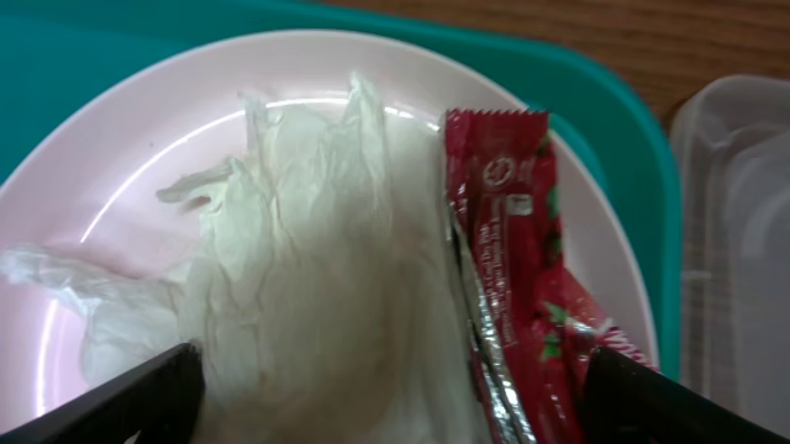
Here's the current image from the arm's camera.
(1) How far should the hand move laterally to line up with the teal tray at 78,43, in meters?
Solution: 0.109 meters to the left.
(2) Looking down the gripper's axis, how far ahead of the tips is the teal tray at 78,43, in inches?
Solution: 3.1 inches.
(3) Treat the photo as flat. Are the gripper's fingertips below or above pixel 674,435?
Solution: Above.
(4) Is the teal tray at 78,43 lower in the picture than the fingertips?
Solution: No.
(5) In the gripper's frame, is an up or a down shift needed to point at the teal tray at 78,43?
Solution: Up.
